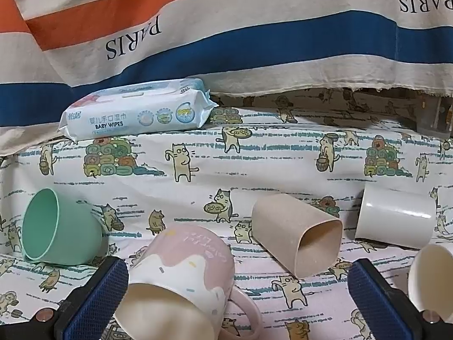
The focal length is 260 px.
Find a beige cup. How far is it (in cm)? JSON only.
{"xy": [297, 240], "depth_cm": 25.1}
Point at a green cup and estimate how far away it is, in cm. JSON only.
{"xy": [59, 229], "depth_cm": 23.5}
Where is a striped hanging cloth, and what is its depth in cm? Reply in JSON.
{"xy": [237, 5], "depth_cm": 31.5}
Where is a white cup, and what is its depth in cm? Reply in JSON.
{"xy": [395, 223], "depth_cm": 29.7}
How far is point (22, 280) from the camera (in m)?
0.23
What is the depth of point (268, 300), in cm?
24.1
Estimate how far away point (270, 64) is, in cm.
35.5
